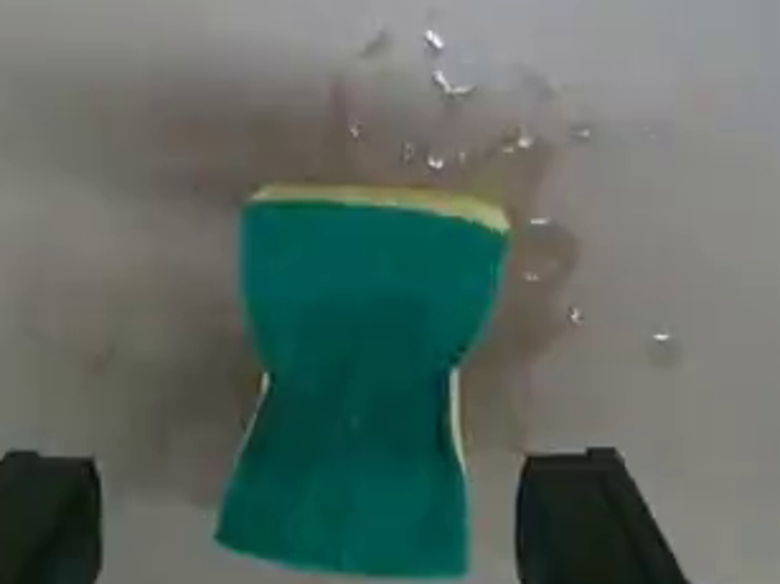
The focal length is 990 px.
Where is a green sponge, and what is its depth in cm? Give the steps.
Position in the image: (367, 280)
Opposite edges: (348, 571), (378, 189)
Size in the image = √((378 - 348)² + (571 - 189)²) = 383 px
True size ≈ 10.2 cm
Depth = focal length × true size / size in the image = 990 × 10.2 / 383 = 26.4 cm
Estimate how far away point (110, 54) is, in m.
0.272
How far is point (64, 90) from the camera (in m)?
0.274
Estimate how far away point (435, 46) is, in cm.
27.2
